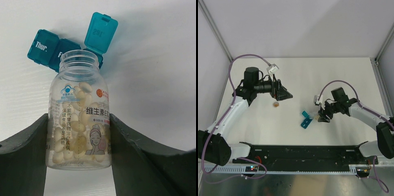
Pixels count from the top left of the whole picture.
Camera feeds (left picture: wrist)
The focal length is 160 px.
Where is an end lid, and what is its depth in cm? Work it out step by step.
Location: (100, 27)
Opposite edges: (88, 28), (112, 38)
Apparent size = sqrt((112 - 88)**2 + (38 - 28)**2) = 26 px
Physical size ~ 2.8 cm
Depth = focal length * physical size / apparent size = 160 * 2.8 / 26 = 17.2 cm
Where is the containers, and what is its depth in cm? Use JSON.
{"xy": [45, 47], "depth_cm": 19.2}
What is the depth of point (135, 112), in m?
0.205
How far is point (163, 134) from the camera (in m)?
0.202
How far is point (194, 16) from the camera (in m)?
0.196
